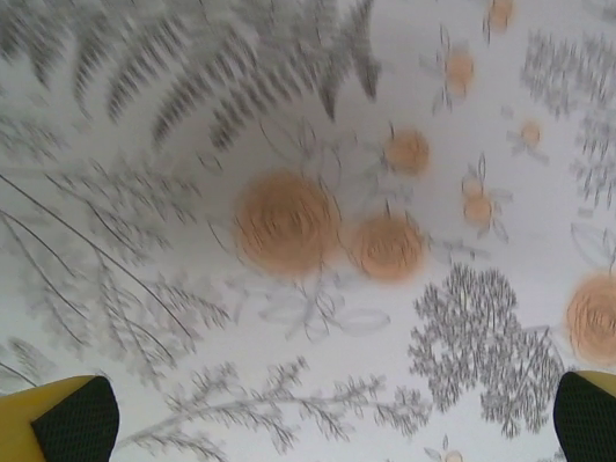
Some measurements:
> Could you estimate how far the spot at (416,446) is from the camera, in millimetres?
176mm.
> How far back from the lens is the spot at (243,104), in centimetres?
17.3cm.
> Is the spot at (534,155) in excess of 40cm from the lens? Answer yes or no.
No.
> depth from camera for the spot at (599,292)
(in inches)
7.6in.
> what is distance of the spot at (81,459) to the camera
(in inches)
3.3in.
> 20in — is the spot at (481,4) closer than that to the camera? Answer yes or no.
Yes.
